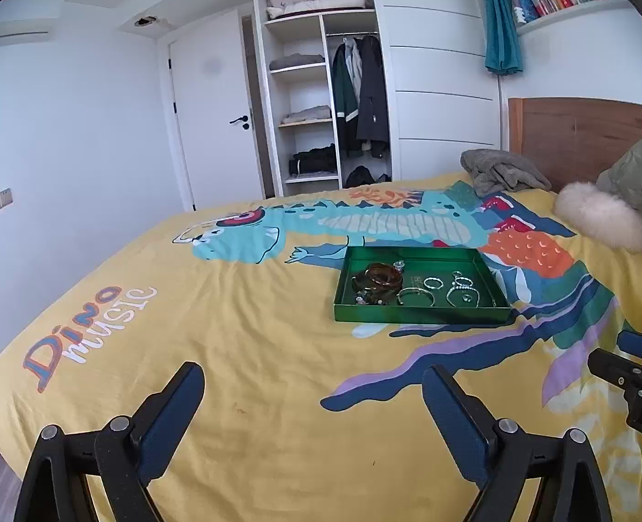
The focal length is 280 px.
Can you tell me whether point (x=287, y=451) or point (x=84, y=224) is closer to the camera?
Answer:
point (x=287, y=451)
Can you estimate how far point (x=287, y=451) is from point (x=512, y=128) (feet)? Leave out the unit.
Answer:
5.6
Can you tell me which is farther away, point (x=217, y=192) or point (x=365, y=177)?
Answer:
point (x=217, y=192)
What's nearer the camera in this picture, point (x=512, y=128) or point (x=303, y=242)?
Answer:
point (x=303, y=242)
